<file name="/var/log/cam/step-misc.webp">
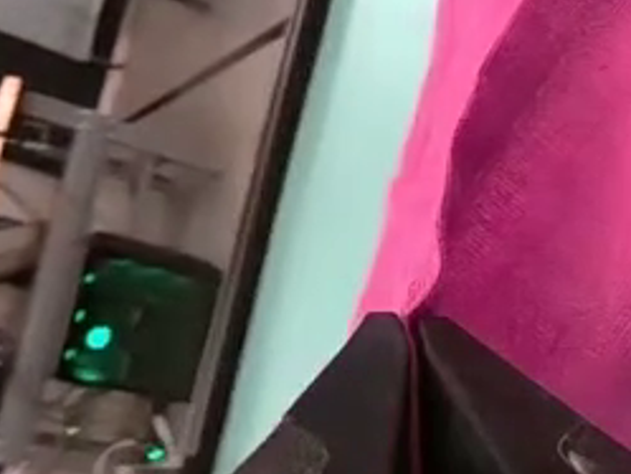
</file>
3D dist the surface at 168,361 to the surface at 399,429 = 103.6 inches
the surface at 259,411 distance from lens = 17.3 inches
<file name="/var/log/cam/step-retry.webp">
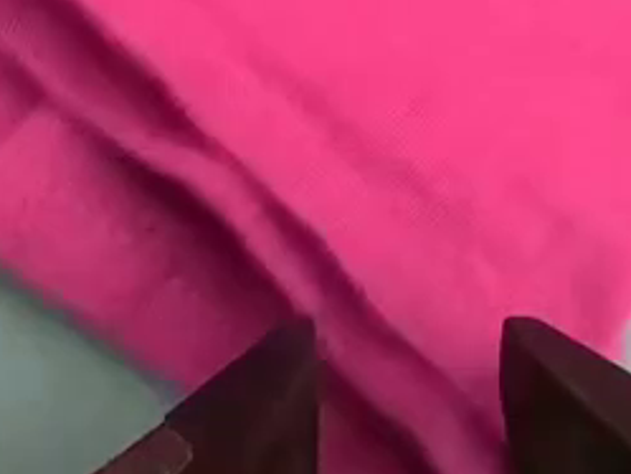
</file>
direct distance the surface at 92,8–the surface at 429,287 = 2.4 inches
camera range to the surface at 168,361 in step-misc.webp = 103.8 inches
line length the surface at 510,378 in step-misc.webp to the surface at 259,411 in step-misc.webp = 14.5 inches
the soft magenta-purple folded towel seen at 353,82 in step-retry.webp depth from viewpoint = 5.1 inches
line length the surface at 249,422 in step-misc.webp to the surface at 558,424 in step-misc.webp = 15.2 inches
